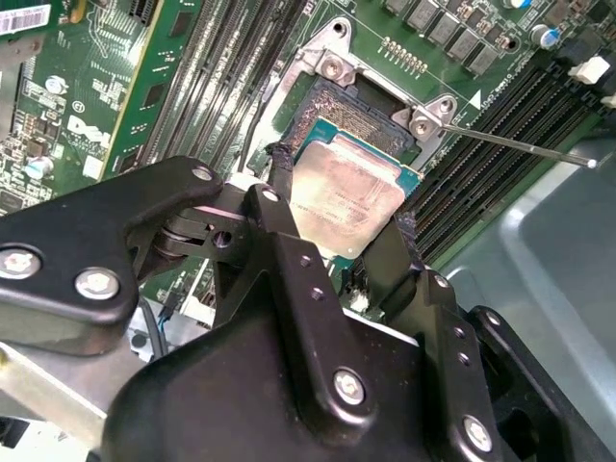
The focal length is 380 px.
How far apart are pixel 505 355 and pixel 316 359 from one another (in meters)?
0.066

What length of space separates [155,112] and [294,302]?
124mm

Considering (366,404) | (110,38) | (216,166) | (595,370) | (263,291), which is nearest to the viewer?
(366,404)

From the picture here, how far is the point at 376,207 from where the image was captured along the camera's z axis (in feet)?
0.477

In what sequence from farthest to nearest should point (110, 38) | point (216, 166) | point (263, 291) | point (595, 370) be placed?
point (216, 166), point (110, 38), point (595, 370), point (263, 291)

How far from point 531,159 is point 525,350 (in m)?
0.103

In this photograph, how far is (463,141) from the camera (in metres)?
0.172

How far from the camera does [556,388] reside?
96 millimetres

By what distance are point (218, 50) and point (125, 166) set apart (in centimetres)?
6.4

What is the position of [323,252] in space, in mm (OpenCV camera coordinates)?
(7, 10, 158)

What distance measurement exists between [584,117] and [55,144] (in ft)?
0.794

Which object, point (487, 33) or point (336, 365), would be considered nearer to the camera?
point (336, 365)

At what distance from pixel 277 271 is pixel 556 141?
0.513 feet

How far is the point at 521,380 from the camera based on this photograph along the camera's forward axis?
9.5cm

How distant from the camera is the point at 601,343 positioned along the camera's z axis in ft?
0.428

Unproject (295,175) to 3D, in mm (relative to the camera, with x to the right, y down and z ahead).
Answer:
(-4, -19, 139)

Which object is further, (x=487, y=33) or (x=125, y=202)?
(x=487, y=33)

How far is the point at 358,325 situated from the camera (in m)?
0.086

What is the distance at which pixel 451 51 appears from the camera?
0.147 meters

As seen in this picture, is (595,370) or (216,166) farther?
(216,166)

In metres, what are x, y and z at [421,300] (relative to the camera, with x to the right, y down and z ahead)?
(0.034, 0.021, 0.112)

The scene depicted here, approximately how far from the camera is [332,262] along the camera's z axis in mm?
163

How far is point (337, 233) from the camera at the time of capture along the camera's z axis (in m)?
0.152
